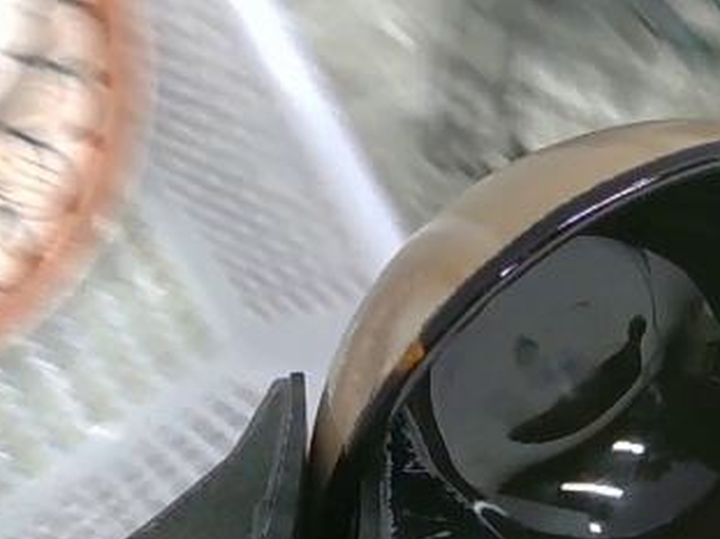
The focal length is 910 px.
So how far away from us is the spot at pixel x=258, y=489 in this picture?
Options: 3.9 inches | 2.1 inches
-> 3.9 inches
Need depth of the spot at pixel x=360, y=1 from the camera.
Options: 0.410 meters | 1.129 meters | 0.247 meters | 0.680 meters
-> 0.410 meters
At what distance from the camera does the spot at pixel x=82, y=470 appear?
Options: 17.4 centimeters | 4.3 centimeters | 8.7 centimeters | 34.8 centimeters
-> 34.8 centimeters
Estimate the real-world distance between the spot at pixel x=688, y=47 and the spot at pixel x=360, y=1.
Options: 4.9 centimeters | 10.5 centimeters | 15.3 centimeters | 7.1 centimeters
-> 15.3 centimeters
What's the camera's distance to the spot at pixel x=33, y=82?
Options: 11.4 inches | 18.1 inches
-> 11.4 inches
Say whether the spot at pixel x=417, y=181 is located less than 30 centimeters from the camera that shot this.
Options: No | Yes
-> No
